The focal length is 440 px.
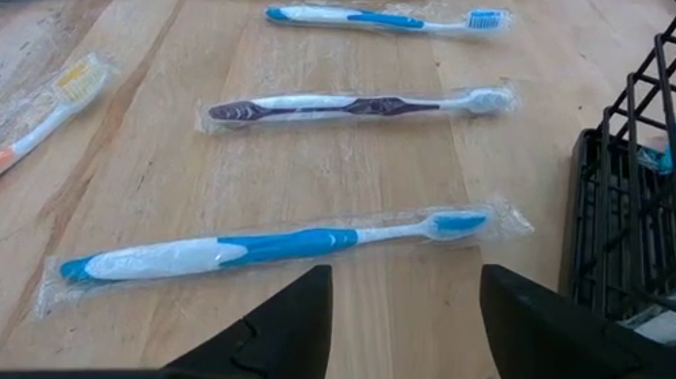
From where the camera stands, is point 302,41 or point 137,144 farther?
point 302,41

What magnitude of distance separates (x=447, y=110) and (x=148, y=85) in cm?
18.5

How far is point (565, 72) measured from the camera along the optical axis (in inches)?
13.25

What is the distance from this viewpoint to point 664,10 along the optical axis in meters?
0.45

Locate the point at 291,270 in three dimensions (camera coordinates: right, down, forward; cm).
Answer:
(-2.0, 3.6, 19.4)

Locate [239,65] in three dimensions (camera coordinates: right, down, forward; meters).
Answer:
(-0.064, -0.080, 0.292)

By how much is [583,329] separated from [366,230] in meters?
0.14

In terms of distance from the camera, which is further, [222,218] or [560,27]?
[560,27]

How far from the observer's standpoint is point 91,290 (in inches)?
6.97

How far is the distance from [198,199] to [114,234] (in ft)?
0.13

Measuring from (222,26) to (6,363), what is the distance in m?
0.24

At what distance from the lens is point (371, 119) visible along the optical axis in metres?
0.27

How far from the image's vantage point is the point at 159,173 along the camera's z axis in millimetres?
222

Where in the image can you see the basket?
[661, 218]

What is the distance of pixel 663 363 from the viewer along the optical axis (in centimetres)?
5.6

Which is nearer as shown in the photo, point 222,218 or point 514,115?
point 222,218

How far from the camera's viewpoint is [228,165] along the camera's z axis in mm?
232

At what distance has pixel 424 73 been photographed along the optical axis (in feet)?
1.02
